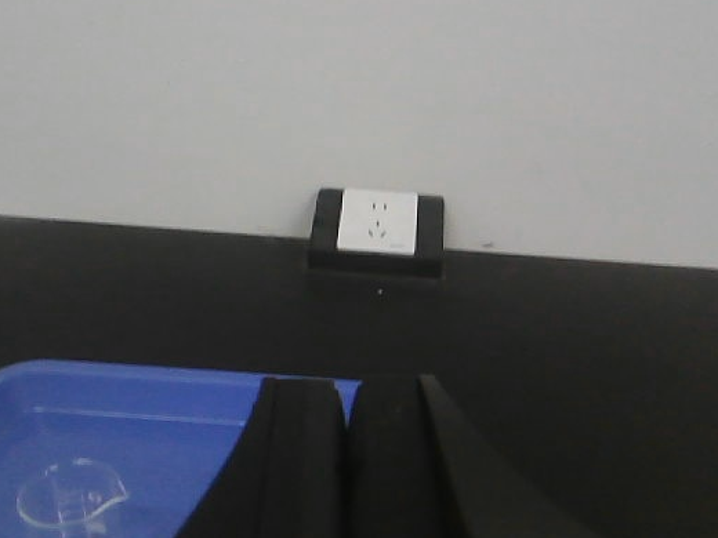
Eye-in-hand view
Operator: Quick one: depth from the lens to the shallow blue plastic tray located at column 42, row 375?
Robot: 49.6 centimeters
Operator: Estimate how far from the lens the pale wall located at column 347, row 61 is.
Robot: 75.1 centimeters
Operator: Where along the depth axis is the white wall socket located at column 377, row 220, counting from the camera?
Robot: 77.2 centimeters
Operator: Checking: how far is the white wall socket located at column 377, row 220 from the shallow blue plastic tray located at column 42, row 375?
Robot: 39.4 centimeters
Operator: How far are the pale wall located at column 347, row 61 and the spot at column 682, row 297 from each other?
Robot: 43.7 centimeters
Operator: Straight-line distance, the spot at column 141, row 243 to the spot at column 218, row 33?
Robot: 25.3 centimeters
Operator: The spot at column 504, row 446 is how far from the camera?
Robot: 50.6 centimeters
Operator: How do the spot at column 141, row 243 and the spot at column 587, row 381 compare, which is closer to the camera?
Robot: the spot at column 587, row 381
